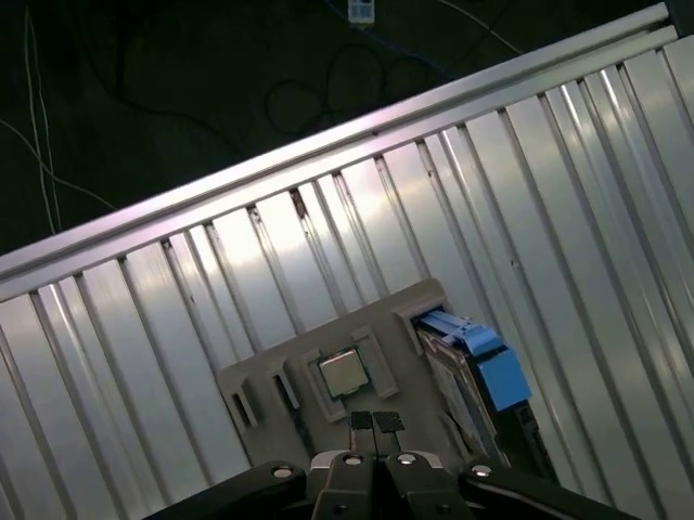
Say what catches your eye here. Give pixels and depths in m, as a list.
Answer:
- disk (468, 381): 0.235 m
- small square chip (345, 374): 0.354 m

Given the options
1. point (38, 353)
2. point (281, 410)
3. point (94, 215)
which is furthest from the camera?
point (94, 215)

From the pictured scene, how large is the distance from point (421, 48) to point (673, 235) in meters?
1.041

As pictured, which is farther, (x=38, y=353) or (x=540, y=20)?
(x=540, y=20)

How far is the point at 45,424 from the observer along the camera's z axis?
0.362 meters

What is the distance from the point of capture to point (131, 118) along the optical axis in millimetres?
1191

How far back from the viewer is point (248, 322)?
0.374 meters

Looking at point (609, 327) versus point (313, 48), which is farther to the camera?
point (313, 48)

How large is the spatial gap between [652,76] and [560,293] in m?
0.218

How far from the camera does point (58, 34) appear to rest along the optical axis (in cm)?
118.1

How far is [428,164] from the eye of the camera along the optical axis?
386 millimetres

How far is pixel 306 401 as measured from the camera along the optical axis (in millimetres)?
364

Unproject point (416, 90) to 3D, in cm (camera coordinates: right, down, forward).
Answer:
(20.6, -50.5, 122.8)

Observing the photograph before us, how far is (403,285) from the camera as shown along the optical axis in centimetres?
37.6

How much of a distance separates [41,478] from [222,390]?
0.565 feet

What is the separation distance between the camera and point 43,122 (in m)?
1.187

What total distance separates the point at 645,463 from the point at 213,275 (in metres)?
0.422

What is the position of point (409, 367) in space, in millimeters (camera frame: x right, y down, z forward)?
(55, 87, 366)
